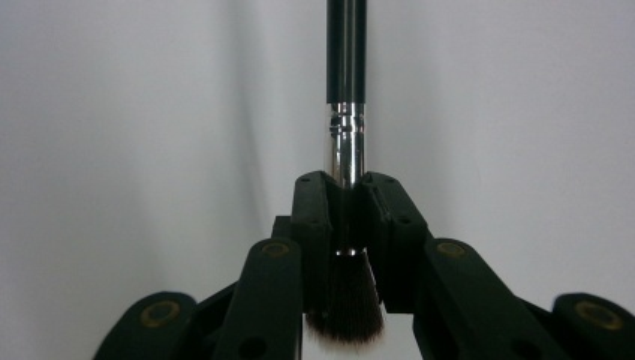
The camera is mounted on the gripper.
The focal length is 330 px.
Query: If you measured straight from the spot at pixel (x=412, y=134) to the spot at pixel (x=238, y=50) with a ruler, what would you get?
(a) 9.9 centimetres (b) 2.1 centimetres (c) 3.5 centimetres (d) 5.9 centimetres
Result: a
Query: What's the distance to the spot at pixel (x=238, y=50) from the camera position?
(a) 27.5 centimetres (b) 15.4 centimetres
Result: b
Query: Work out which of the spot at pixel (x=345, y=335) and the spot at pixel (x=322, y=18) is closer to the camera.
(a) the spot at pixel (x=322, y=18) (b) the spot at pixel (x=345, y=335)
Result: b
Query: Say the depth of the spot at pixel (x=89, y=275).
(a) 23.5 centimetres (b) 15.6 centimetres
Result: b
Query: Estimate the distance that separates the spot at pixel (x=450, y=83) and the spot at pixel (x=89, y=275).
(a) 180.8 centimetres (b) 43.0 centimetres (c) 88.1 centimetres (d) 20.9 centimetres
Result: d
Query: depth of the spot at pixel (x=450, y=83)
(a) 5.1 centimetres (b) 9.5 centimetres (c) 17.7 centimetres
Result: c
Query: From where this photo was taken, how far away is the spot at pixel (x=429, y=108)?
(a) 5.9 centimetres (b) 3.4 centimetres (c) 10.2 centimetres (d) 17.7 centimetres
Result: d
